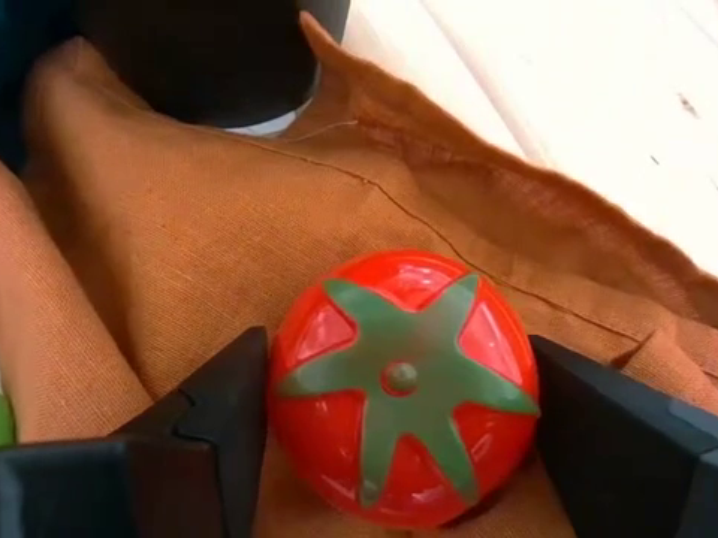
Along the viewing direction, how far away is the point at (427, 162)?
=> 14.2 centimeters
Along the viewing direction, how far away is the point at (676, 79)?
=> 18.3 centimeters
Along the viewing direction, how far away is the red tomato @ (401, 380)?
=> 8.3 centimeters
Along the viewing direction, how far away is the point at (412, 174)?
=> 13.9 centimeters
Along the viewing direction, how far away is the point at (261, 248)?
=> 11.7 centimeters
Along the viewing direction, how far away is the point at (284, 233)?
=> 11.9 centimeters
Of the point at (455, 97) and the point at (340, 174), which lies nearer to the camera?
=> the point at (340, 174)
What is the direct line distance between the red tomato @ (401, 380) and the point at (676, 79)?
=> 17.6 centimeters
